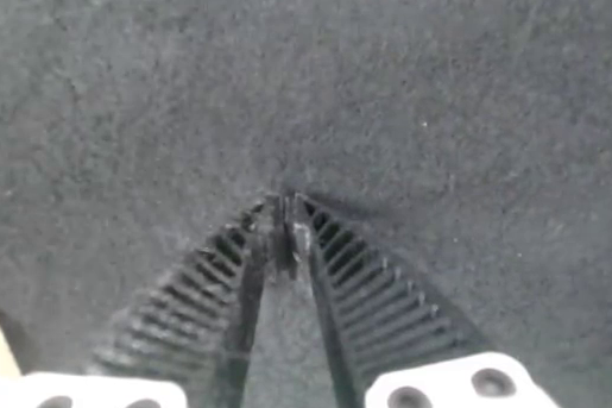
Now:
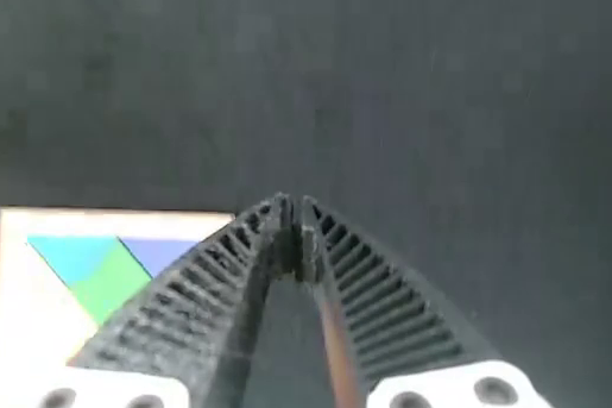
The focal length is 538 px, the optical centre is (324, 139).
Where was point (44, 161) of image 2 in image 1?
out of view
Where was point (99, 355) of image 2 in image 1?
on the gripper
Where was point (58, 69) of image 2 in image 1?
out of view
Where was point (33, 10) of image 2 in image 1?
out of view
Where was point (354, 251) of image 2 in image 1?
on the gripper
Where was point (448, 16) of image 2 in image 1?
out of view
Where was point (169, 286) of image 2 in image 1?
on the gripper
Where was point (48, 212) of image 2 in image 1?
out of view
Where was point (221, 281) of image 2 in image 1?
on the gripper
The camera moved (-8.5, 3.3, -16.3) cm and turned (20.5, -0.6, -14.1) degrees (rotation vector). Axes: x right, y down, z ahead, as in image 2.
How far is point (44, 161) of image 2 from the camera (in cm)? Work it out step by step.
In image 1: out of view, so can't triangulate
Depth by eye ≈ 29.2 cm
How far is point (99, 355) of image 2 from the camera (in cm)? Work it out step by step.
In image 1: it moves with the camera, so can't triangulate
Depth by eye ≈ 8.2 cm
